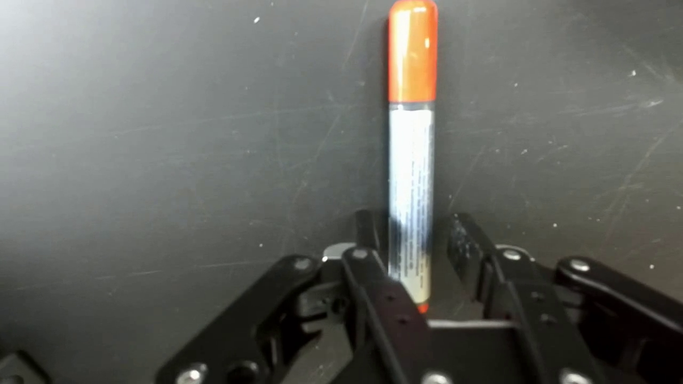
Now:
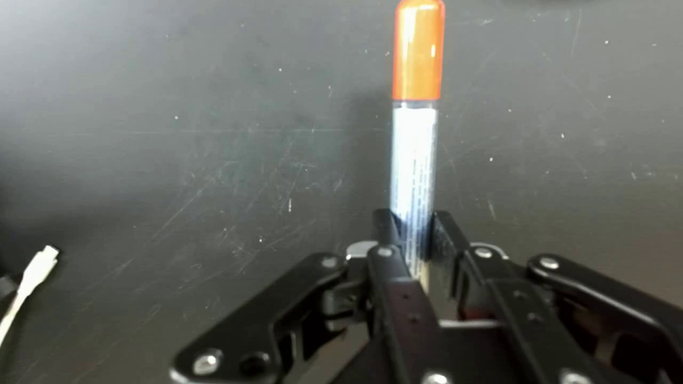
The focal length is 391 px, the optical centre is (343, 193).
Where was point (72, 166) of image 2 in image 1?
[138, 308]
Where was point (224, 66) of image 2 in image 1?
[321, 182]
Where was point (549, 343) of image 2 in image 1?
on the gripper
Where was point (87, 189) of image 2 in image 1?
[157, 332]
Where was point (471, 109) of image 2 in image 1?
[630, 209]
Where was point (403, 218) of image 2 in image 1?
moved
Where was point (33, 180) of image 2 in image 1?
[92, 326]
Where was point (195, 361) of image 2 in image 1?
on the gripper
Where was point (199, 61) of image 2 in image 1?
[290, 177]
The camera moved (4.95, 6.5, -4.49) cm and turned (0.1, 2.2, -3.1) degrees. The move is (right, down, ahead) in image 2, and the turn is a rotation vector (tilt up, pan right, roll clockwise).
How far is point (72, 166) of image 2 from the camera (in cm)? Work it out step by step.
Same point in image 1: (138, 308)
Lens distortion: small
Without the rotation = (138, 308) rotated by (-0.1, -2.2, 3.1) degrees = (112, 299)
Disparity in y = 299 − 166 = 133 px
Pixels from centre = 299 − 193 = 106 px
Depth = (focal length × move down − pixels from centre × move ahead) ÷ disparity = (391 × 6.5 − 106 × (-4.49)) ÷ 133 = (2541.5 − (-475.94)) ÷ 133 = 3017.44 ÷ 133 = 22.7 cm
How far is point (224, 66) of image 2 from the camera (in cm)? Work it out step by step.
Same point in image 1: (321, 182)
Lens distortion: small
Without the rotation = (321, 182) rotated by (-0.1, -2.2, 3.1) degrees = (307, 181)
Disparity in y = 181 − 66 = 115 px
Pixels from centre = 181 − 193 = -12 px
Depth = (focal length × move down − pixels from centre × move ahead) ÷ disparity = (391 × 6.5 − (-12) × (-4.49)) ÷ 115 = (2541.5 − 53.88) ÷ 115 = 2487.62 ÷ 115 = 21.6 cm
